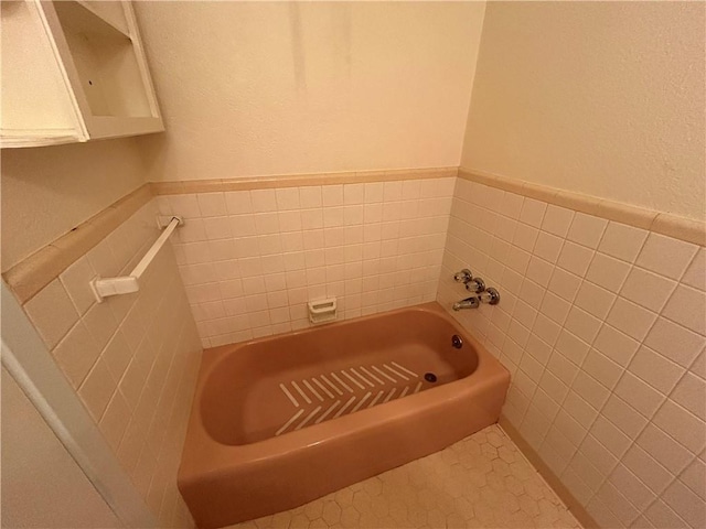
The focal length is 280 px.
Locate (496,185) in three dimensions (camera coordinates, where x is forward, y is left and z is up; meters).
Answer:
(1.15, -0.58, 0.32)

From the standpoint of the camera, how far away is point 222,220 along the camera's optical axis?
3.73 feet

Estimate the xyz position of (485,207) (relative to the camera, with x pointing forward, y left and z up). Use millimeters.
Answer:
(1225, -571, 244)

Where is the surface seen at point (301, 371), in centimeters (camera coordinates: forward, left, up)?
(153, 27, -58)

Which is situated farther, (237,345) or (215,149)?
(237,345)

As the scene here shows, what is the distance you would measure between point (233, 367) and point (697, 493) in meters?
1.56

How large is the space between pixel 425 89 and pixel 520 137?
1.39 feet

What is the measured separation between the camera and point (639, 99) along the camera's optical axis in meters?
0.70

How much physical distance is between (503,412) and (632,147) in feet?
3.71

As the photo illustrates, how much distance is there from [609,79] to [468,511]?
4.77 ft

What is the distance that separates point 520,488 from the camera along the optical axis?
1.11 m

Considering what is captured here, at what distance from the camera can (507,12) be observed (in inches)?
39.6

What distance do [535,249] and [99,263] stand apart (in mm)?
1271

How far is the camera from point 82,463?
1.64ft

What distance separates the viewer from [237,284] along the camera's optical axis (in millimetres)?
1279

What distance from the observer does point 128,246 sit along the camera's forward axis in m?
0.77

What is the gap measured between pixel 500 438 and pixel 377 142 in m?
1.41

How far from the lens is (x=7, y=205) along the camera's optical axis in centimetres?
43

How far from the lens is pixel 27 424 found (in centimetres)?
40

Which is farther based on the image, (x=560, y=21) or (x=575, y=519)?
(x=575, y=519)
